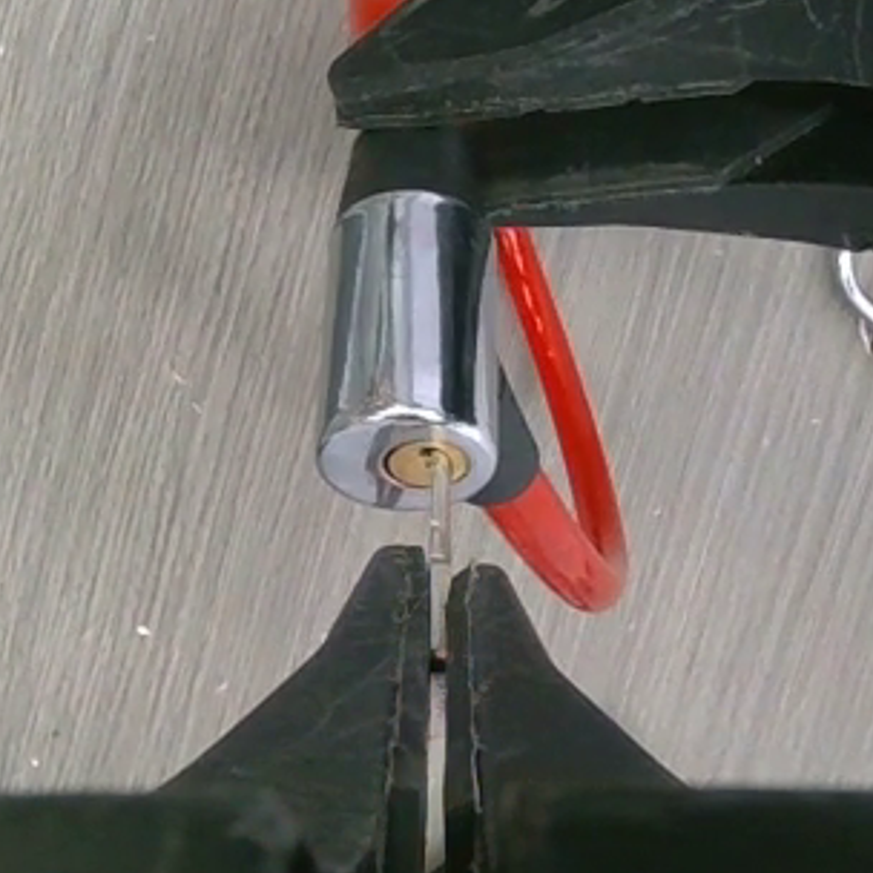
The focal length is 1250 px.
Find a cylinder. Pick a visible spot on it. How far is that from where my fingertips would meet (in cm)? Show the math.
Where the fingertips would meet: at (441, 578), depth ≈ 14.9 cm
Cylinder: at (412, 377), depth ≈ 15.9 cm
Ahead = object depth - fingertip depth = 15.9 - 14.9 = 1.0 cm
Right of the fingertips ≈ -0.4 cm
Down from the fingertips ≈ -2.5 cm
Total distance = √(ahead² + right² + down²) = √(1.0² + (-0.4)² + (-2.5)²) = 2.7 cm
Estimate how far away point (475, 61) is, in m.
0.178
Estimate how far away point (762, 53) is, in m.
0.153
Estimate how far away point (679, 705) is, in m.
0.486
